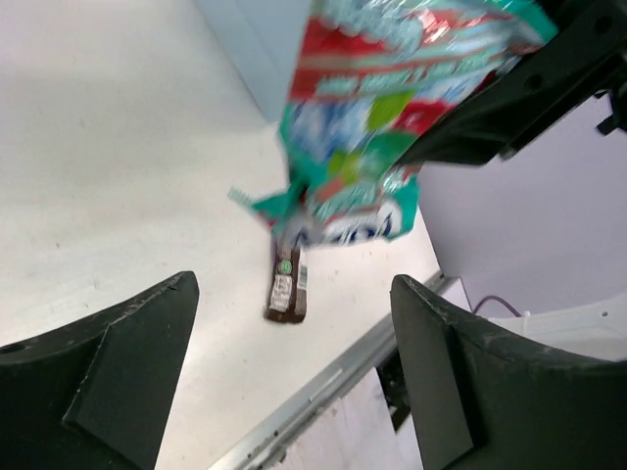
Q: Depth reading at point (143,46)? Tell me briefly.
A: About 42.0 cm from the camera.
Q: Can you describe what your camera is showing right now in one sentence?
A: A black gripper at the upper right holds a colourful packet above a white table where a small dark brown item lies, with two black fingers in the foreground.
Q: I'd like the distance from the camera to the pouch at (382,117). Tell me briefly.
A: The depth is 17.2 cm.
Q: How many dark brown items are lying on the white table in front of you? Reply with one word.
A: One
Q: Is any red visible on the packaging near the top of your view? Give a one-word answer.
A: Yes
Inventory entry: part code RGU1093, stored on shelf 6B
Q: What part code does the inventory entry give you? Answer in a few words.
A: RGU1093
Q: What's the z-distance of point (500,111) from the camera? Tell me briefly.
A: 20.7 cm, roughly.
Q: Point (500,111) and the pouch at (382,117): distance? Tell me briefly.
A: Approximately 8.1 cm.
